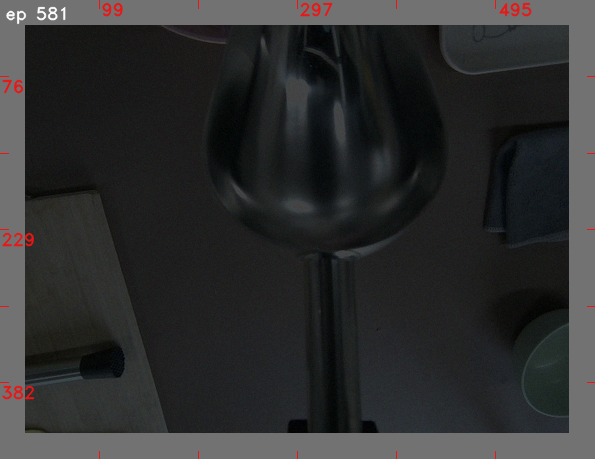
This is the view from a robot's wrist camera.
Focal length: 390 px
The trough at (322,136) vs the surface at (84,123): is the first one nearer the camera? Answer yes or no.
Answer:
yes
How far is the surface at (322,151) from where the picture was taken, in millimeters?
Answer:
~105 millimeters
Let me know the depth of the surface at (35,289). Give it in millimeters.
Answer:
~398 millimeters
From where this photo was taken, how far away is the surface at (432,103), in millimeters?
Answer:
~121 millimeters
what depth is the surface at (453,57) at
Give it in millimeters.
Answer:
~374 millimeters
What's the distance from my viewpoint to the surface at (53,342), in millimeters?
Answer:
~417 millimeters
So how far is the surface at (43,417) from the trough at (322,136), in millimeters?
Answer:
~512 millimeters
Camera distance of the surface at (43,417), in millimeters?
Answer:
~445 millimeters
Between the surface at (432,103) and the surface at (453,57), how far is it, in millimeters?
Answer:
~302 millimeters
